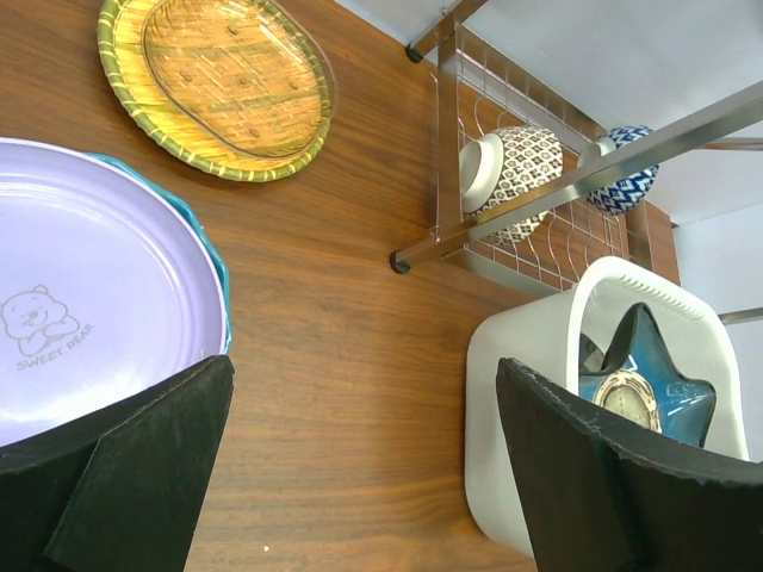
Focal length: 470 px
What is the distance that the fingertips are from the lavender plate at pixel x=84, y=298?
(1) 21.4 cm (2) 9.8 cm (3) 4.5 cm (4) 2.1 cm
1
